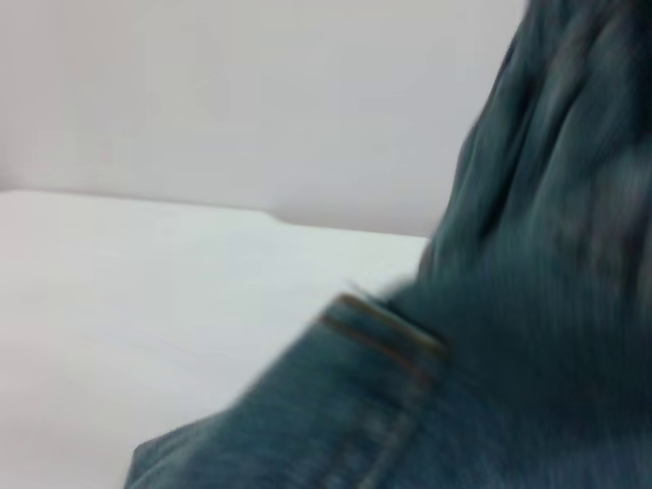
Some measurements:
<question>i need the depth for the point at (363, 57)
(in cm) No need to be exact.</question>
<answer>Close to 44 centimeters.</answer>
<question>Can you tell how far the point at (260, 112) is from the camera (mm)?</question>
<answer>That's 505 millimeters.</answer>
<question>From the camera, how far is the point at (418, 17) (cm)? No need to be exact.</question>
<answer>Roughly 41 centimeters.</answer>
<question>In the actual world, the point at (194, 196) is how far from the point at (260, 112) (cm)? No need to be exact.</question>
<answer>The distance is about 12 centimeters.</answer>
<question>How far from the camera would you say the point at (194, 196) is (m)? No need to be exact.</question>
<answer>It's 0.58 meters away.</answer>
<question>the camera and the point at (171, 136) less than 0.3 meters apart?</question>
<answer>No</answer>
